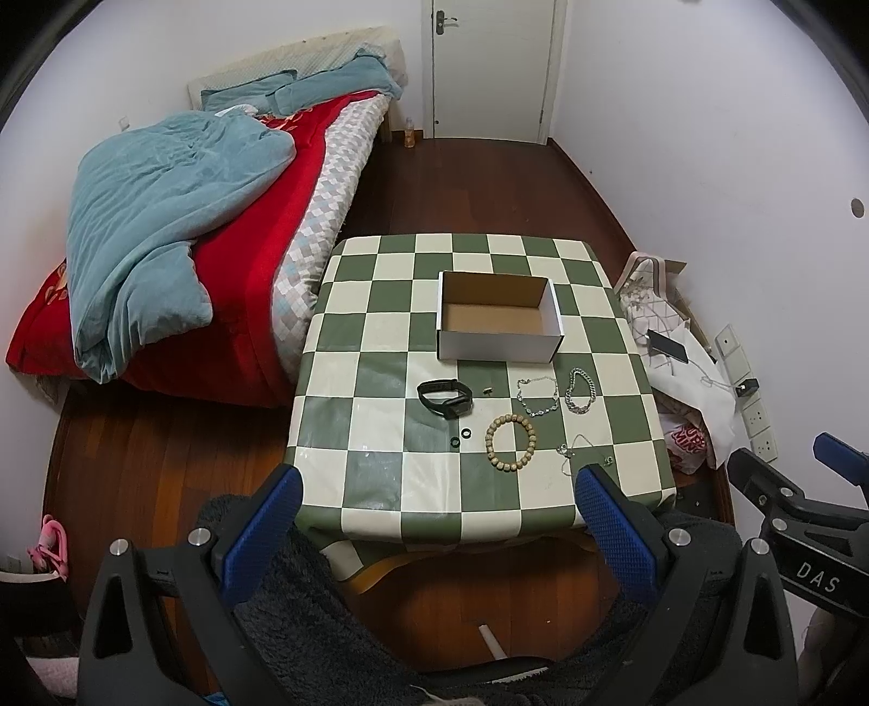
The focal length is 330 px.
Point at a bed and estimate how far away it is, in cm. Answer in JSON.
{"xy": [180, 261], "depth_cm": 46.9}
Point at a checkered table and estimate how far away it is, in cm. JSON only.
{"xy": [381, 473], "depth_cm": 40.7}
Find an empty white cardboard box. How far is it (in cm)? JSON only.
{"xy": [497, 318], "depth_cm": 53.8}
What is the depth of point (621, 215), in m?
1.312
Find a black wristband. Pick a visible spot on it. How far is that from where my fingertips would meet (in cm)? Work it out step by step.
Where the fingertips would meet: at (436, 455), depth: about 13.1 cm
Black wristband: at (446, 398), depth: about 46.4 cm
Forward = object depth - fingertip depth = 46.4 - 13.1 = 33.3 cm
Right of the fingertips: about 1.2 cm
Down from the fingertips: about 0.7 cm
Straight-line distance = sqrt(forward^2 + right^2 + down^2) = sqrt(33.3^2 + 1.2^2 + 0.7^2) = 33.3 cm
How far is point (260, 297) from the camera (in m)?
0.530
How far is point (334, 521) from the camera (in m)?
0.371
